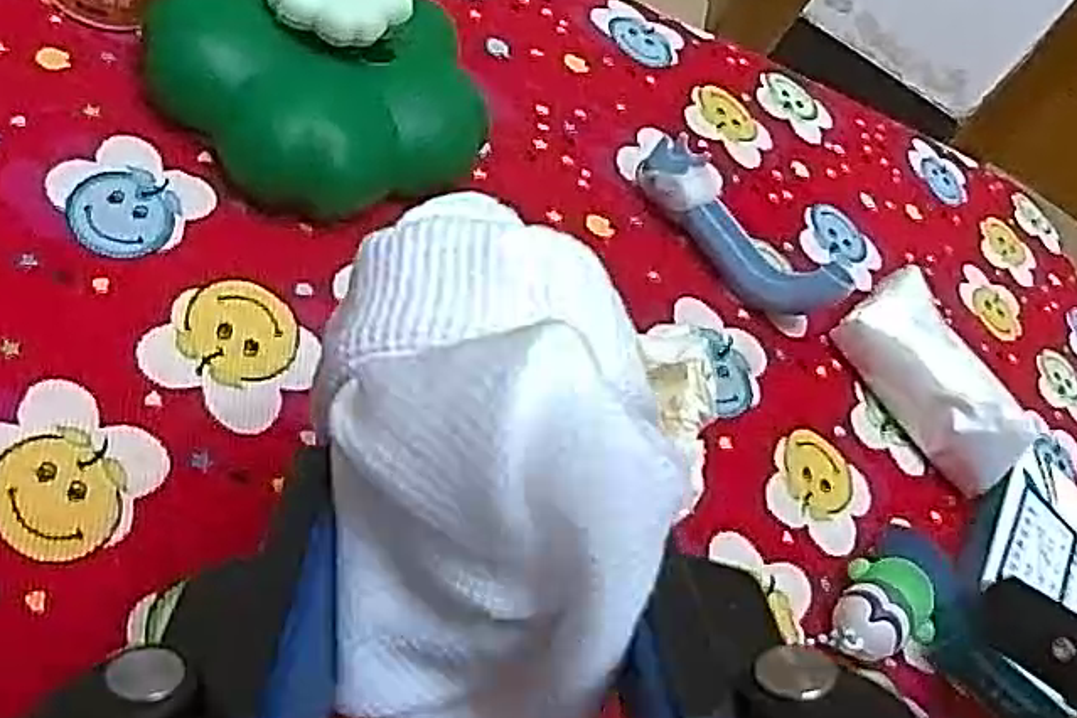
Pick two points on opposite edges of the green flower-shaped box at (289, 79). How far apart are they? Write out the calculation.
Physical span ≈ 9.4 cm
Edge pixels: (146, 13), (472, 163)
Span in the image = √((472 - 146)² + (163 - 13)²) = 359 px
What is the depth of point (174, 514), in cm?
18.6
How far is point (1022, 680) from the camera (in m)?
0.217
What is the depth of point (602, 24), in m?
0.375
